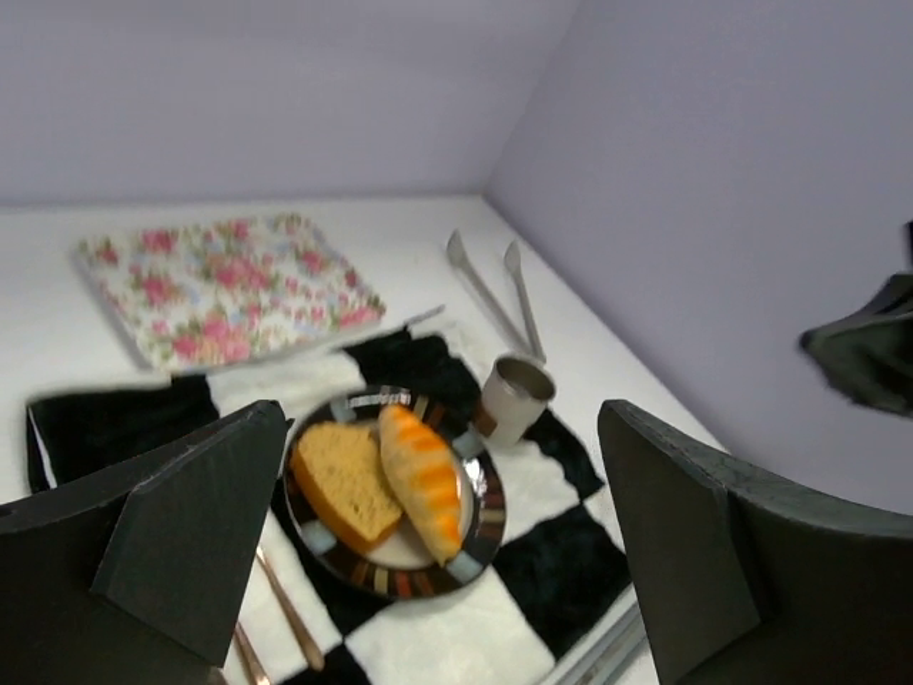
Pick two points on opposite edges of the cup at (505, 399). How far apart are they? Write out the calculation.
Physical span ≈ 6.9 cm
Opposite edges: (482, 388), (538, 416)
Span in the image = sqrt((538 - 482)^2 + (416 - 388)^2) = 63 px
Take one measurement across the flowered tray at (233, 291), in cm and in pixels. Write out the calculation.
Physical span ≈ 29.2 cm
Opposite edges: (113, 308), (356, 272)
Span in the image = sqrt((356 - 113)^2 + (308 - 272)^2) = 246 px
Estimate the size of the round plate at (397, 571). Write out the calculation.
Physical span ≈ 21.5 cm
Opposite edges: (352, 392), (435, 596)
Span in the image = sqrt((435 - 352)^2 + (596 - 392)^2) = 220 px
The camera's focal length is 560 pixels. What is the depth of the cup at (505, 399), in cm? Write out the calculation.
Depth = focal length * physical span / span in the image = 560 * 6.9 / 63 = 61.3 cm
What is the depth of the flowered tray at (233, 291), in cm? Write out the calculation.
Depth = focal length * physical span / span in the image = 560 * 29.2 / 246 = 66.5 cm
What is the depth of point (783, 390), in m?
0.800
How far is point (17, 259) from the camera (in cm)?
55.8
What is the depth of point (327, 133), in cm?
78.2
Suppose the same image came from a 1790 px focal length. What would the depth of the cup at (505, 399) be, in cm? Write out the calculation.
Depth = focal length * physical span / span in the image = 1790 * 6.9 / 63 = 196.0 cm
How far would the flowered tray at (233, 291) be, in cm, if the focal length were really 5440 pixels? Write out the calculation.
Depth = focal length * physical span / span in the image = 5440 * 29.2 / 246 = 645.7 cm
